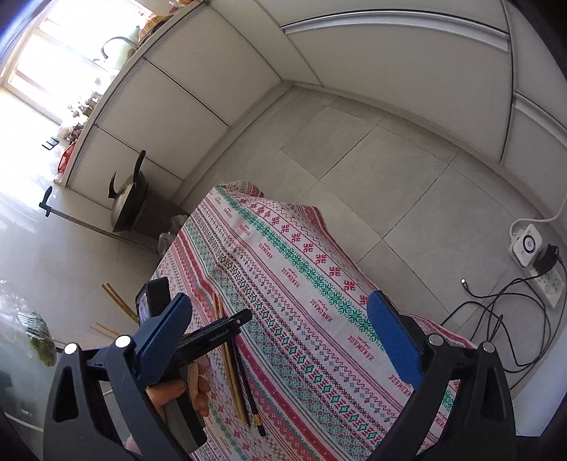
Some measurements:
Guess how far the point at 200,68 is from the lens.
Somewhere near 78.2 cm.
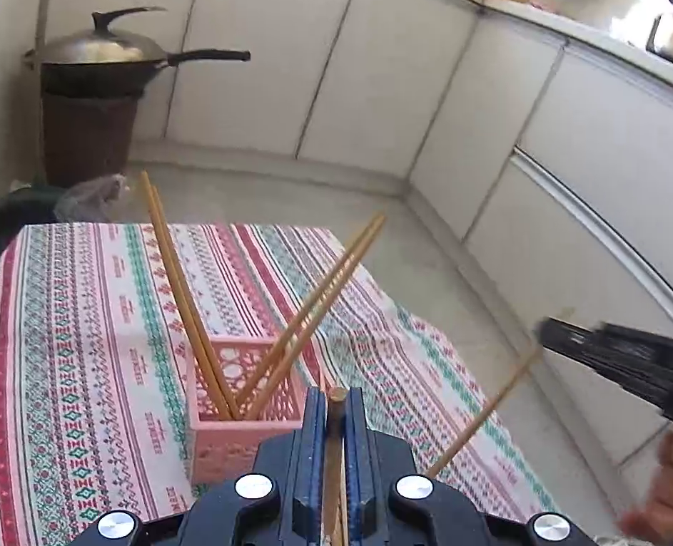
Guess how far the point at 397,273 is from the lens.
Somewhere near 115.4 cm.
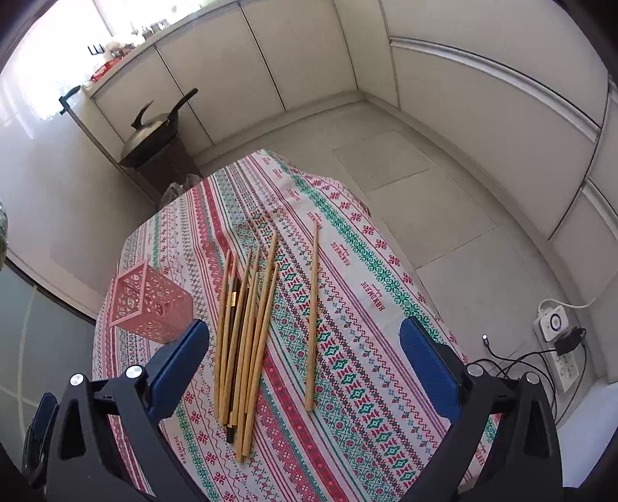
Guess how far the point at 457,85 is from the lens.
Somewhere near 41.3 cm.
